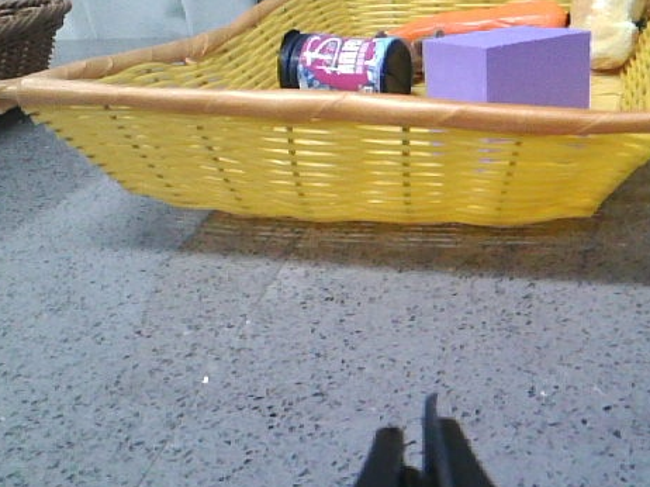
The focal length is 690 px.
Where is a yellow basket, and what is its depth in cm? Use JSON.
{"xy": [190, 120], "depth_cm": 27.4}
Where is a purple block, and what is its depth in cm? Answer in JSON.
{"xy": [528, 65], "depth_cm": 32.1}
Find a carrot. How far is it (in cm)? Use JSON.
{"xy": [533, 11], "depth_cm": 53.3}
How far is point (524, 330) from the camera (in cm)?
25.5
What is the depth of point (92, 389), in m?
0.242
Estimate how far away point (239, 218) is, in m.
0.353
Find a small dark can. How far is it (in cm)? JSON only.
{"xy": [315, 61], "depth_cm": 44.9}
